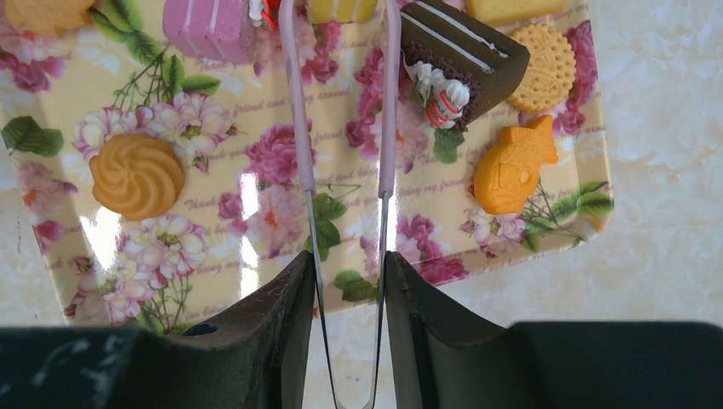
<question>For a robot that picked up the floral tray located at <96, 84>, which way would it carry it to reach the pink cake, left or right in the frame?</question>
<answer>Right</answer>
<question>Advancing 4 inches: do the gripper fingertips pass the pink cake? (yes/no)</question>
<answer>Yes</answer>
